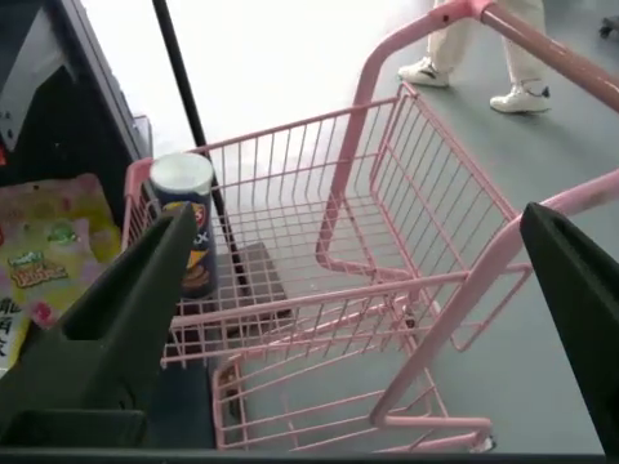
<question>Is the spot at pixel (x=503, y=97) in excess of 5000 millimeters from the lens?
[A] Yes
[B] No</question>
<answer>B</answer>
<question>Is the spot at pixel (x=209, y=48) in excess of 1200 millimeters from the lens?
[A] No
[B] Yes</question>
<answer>B</answer>
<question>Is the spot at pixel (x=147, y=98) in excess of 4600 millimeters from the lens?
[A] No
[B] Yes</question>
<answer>A</answer>
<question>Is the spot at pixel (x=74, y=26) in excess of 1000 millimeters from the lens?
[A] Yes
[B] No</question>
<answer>B</answer>
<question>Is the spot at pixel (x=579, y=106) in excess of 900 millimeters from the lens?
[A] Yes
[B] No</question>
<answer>A</answer>
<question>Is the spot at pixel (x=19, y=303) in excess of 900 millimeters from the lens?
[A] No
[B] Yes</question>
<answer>A</answer>
